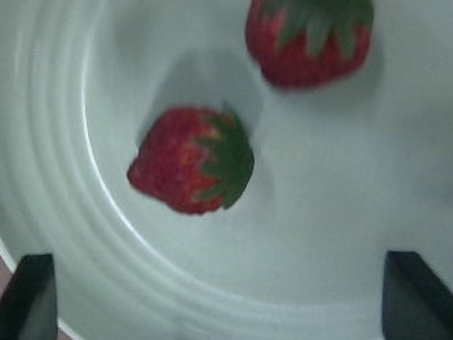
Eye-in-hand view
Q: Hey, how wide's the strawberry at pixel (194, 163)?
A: 32 millimetres
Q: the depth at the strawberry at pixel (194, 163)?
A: 179 millimetres
